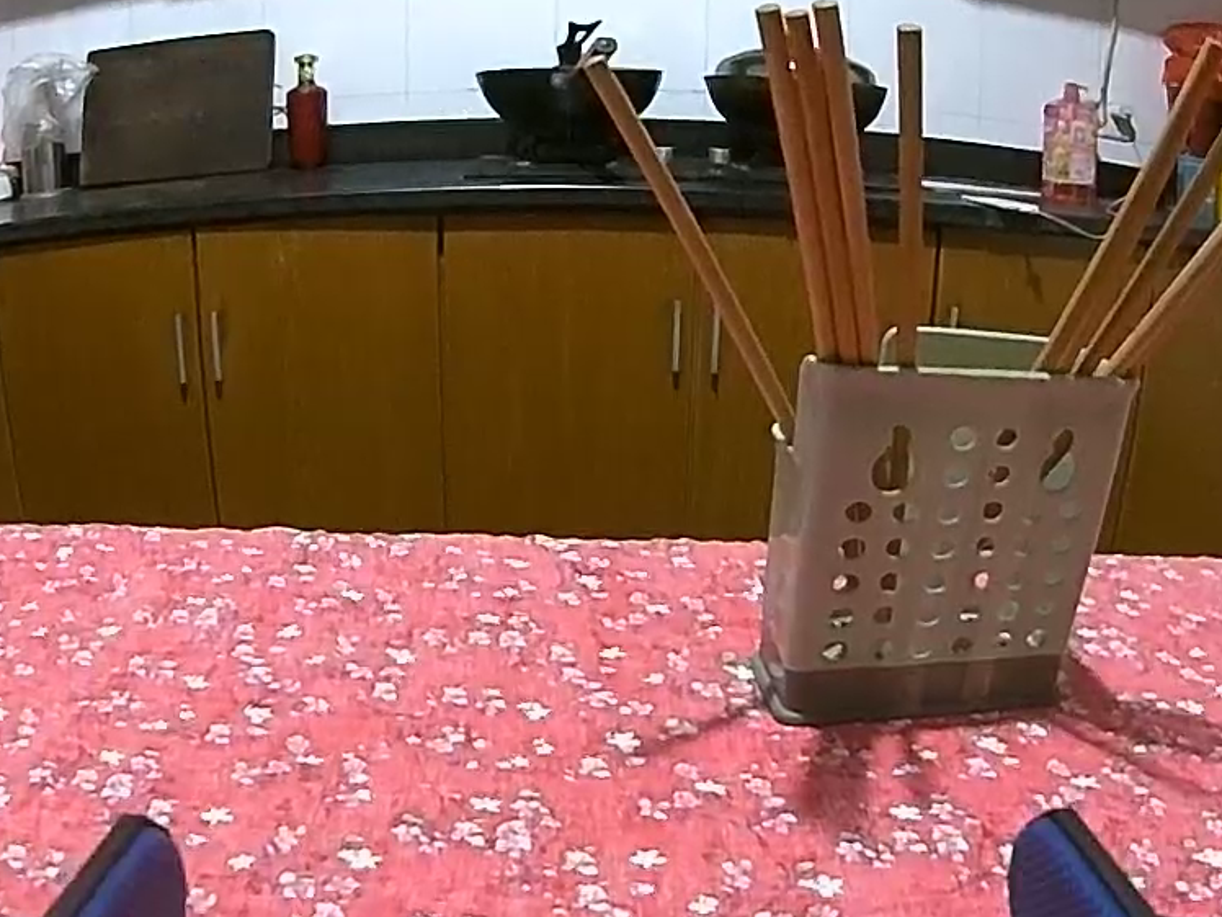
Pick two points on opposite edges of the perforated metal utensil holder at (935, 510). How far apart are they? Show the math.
True size ~ 15.8 cm
Edge pixels: (926, 717), (963, 332)
Apparent size = sqrt((963 - 926)**2 + (717 - 332)**2) = 387 px
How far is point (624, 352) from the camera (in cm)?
150.4
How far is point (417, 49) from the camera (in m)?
1.817
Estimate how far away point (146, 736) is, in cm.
36.2
